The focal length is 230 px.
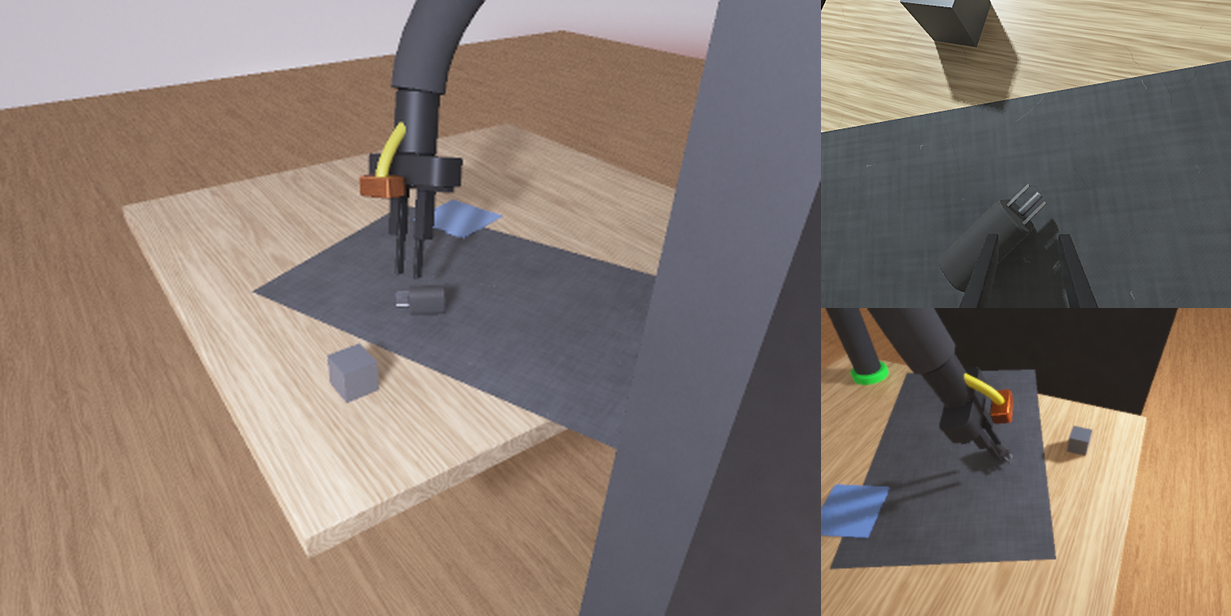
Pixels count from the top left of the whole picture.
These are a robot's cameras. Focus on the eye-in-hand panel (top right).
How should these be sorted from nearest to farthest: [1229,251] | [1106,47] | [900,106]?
1. [1229,251]
2. [1106,47]
3. [900,106]

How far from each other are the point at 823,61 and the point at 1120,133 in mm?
255

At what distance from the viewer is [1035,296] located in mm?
139

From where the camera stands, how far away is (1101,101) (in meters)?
0.152

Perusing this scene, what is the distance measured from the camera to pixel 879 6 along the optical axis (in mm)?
205

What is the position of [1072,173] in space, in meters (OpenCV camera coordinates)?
(0.030, 0.012, 0.147)

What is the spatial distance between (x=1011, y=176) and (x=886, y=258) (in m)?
0.105

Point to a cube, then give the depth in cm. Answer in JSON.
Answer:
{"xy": [950, 18], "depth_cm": 15.2}

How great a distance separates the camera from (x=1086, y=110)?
153 mm

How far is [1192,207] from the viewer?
0.432ft

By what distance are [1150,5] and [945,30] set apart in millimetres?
144

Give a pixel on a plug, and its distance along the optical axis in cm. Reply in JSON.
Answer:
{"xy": [989, 223], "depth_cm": 11.5}

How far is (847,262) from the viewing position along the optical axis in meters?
0.166

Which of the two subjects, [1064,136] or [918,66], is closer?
[1064,136]

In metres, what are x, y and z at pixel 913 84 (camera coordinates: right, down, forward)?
(-0.089, -0.055, 0.183)

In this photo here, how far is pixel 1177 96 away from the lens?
14.4 cm

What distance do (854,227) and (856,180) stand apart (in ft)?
0.112

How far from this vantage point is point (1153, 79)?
5.85 inches
